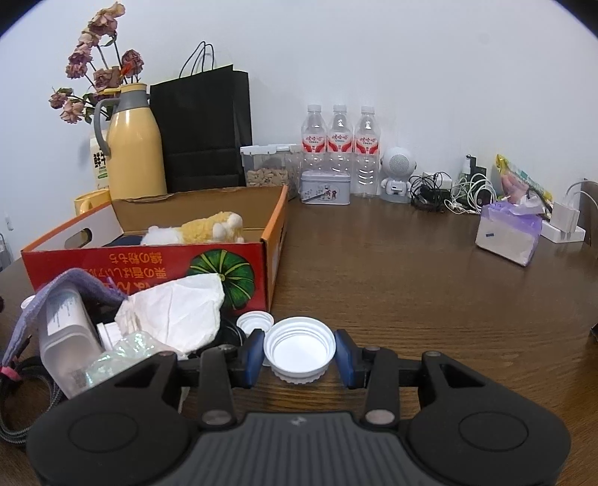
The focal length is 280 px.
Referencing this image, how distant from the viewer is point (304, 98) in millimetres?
594

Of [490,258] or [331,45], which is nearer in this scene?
[490,258]

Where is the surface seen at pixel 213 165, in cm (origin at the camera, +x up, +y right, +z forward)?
(24.4, -20.0, 59.1)

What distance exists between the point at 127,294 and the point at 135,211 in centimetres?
26.0

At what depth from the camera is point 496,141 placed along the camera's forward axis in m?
0.551

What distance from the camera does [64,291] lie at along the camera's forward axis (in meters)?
0.151

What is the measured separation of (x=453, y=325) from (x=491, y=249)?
0.222 m

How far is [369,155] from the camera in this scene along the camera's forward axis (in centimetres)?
59.0

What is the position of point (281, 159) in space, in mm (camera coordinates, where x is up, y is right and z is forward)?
(230, -38, 544)

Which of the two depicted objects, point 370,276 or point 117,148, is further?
point 117,148

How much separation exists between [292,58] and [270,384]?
0.706 metres

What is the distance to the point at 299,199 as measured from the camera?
0.621m

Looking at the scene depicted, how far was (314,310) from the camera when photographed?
24.9 cm

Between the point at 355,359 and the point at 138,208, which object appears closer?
the point at 355,359

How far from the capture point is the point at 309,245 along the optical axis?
38.0 cm

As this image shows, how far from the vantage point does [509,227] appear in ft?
1.058

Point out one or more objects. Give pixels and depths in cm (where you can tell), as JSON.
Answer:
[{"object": "white bottle cap", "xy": [299, 349]}, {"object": "red cardboard box", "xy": [149, 261], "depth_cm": 21.1}, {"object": "plush toy", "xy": [202, 232], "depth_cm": 27.7}, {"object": "tissue pack", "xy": [508, 235], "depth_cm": 32.7}, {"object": "translucent container", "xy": [67, 336], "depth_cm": 11.7}, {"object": "black bag", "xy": [202, 131], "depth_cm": 56.0}]

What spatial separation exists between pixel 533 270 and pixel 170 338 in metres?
0.468
